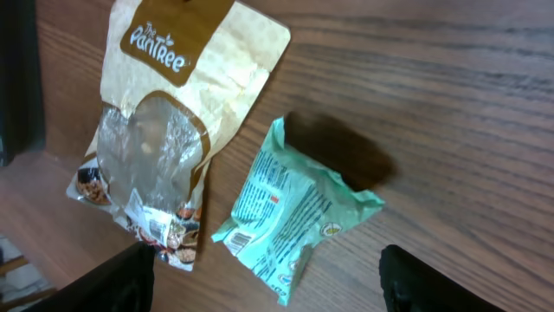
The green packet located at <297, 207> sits 7.6 centimeters from the gripper's fingertips.
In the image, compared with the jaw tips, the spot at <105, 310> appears lower.
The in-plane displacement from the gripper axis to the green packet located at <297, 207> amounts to 1.3 centimeters right and 2.8 centimeters down.
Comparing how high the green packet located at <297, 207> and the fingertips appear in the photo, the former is higher.
